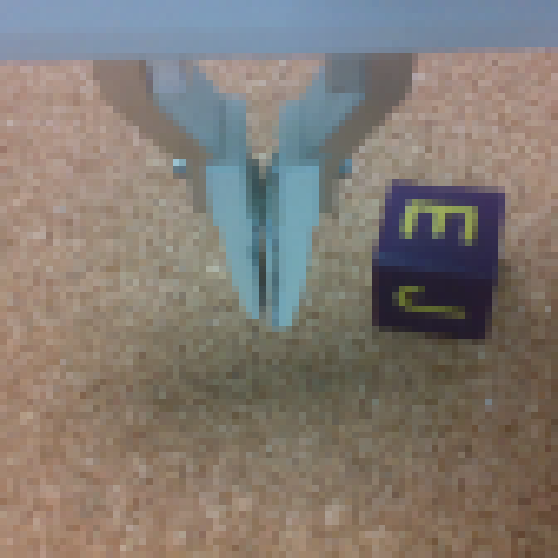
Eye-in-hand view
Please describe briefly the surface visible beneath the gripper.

A speckled, tan, cork-like surface

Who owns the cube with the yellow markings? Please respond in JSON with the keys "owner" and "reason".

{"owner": null, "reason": "The owner cannot be determined from the photo."}

Estimate the camera's range to the spot at 56,368. Answer in cm. No need to be exact.

23cm or so.

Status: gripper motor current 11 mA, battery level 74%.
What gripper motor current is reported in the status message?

11 mA

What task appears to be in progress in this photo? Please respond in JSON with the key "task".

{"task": "The gripper appears to be positioned near a lettered block, possibly to pick it up or after releasing it."}

